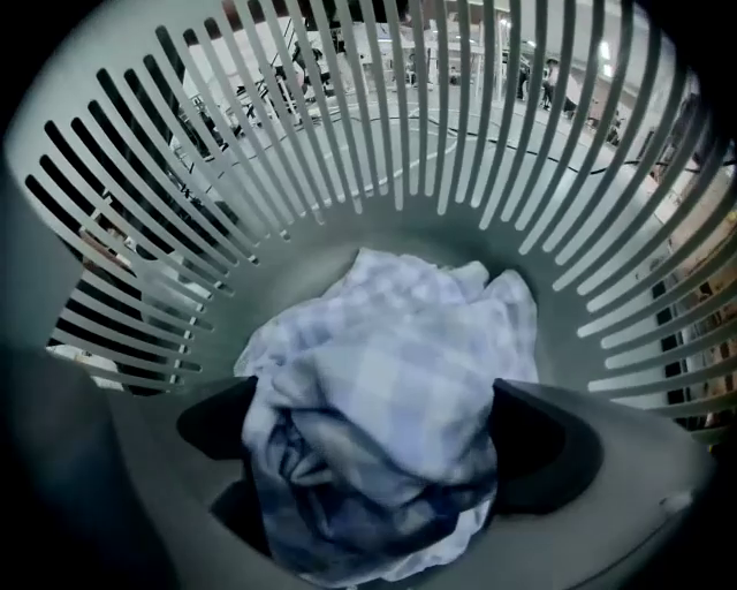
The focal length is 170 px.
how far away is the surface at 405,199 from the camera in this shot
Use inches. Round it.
The surface at 405,199 has a depth from the camera of 6 in.

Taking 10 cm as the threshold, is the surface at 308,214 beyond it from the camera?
Yep.

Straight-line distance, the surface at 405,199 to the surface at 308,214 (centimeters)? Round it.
Measured point to point, the surface at 405,199 and the surface at 308,214 are 10 cm apart.

